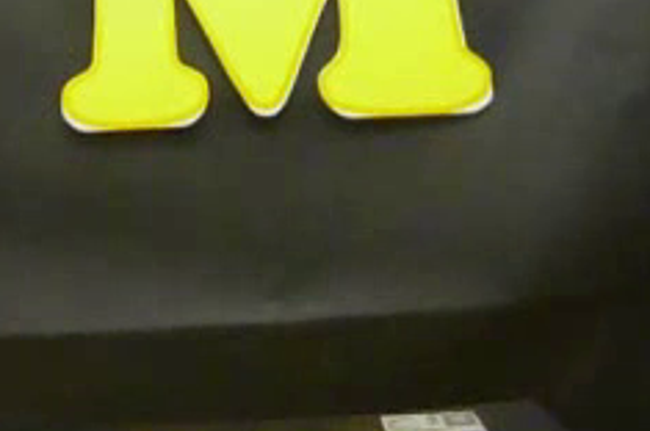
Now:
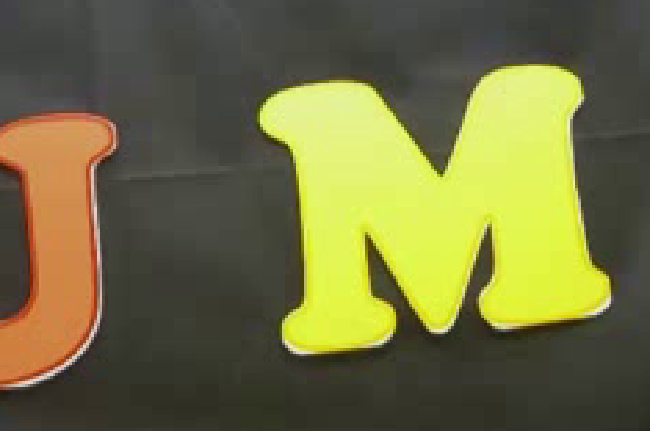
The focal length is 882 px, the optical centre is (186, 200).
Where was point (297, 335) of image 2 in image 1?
[81, 106]
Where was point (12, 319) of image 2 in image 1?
out of view
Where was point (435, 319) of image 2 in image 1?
[261, 97]
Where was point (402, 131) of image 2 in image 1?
out of view
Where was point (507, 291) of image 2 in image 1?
[356, 70]
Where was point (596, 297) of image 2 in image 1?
[472, 88]
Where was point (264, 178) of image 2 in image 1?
out of view
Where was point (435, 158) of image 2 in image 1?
out of view
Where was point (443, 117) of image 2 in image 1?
out of view
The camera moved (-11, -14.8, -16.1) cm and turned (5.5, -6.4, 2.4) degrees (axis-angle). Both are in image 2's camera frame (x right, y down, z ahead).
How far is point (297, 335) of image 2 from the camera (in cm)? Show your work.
Same point in image 1: (81, 106)
Lens distortion: too large to triangulate
Estimated depth ≈ 78.6 cm
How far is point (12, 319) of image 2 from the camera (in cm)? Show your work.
Same point in image 1: out of view, so can't triangulate
Estimated depth ≈ 80.0 cm
